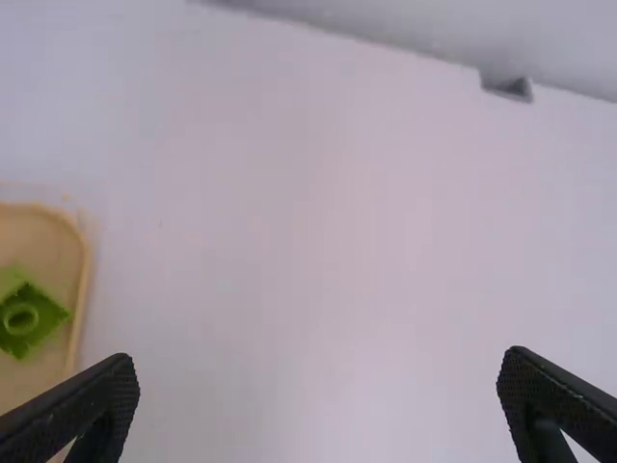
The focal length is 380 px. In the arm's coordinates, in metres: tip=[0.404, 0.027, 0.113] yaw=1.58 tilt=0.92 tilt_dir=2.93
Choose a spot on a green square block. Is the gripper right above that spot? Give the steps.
Green square block: at (29, 319)
Where the gripper would land: (248, 393)
Offset right in the image ≈ -0.118 m
Offset up in the image ≈ 0.033 m
Image right, in the arm's axes = (cos(yaw), sin(yaw)) = (cos(1.58), sin(1.58)) = (-0.009, 1.000)
Image up, in the arm's axes = (-sin(yaw), cos(yaw)) = (-1.000, -0.009)
Move = offset right × image right + offset up × image up = -0.118 × (-0.009, 1.000) + 0.033 × (-1.000, -0.009) = (-0.032, -0.118) m
Target = tip + move = (0.404, 0.027) + (-0.032, -0.118) = (0.372, -0.091) m
Distance to move = √((-0.032)² + (-0.118)²) = 0.122 m
Lined up (within 0.02 m)? 0.122 ≥ 0.02, so no
